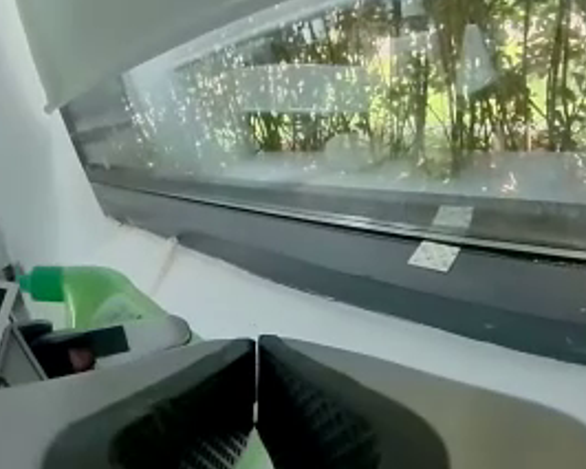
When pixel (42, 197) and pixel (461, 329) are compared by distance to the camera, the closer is pixel (461, 329).
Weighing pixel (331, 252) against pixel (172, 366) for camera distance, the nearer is pixel (172, 366).
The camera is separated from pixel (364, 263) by 35.5 centimeters.
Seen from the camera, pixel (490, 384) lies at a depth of 25.5 centimeters.
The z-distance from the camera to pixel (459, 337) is 29.6 centimeters.
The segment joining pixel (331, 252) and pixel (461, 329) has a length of 15.7 centimeters.
